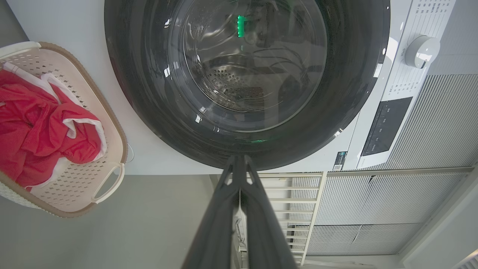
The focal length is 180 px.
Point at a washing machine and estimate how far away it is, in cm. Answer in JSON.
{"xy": [278, 80], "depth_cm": 38.1}
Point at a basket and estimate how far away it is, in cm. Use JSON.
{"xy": [67, 197], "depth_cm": 34.8}
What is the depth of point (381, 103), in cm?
38.0
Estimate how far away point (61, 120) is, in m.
0.310
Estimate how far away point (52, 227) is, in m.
0.387
